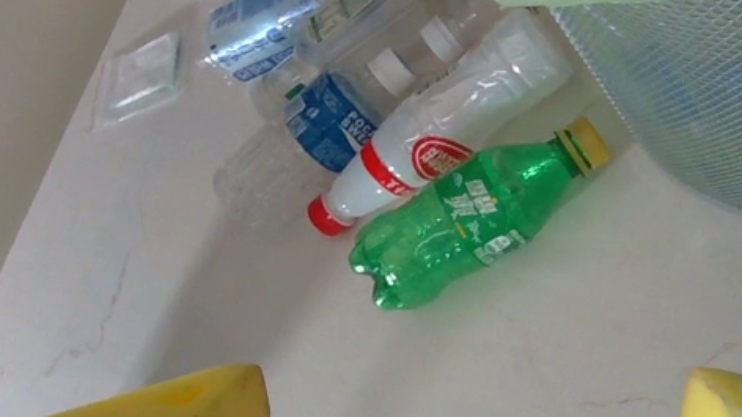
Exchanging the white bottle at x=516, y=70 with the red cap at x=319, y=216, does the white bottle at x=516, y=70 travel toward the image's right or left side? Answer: left
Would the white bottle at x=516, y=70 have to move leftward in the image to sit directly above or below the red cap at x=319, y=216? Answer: yes
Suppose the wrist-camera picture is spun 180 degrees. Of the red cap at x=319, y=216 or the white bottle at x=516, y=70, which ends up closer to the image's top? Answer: the red cap
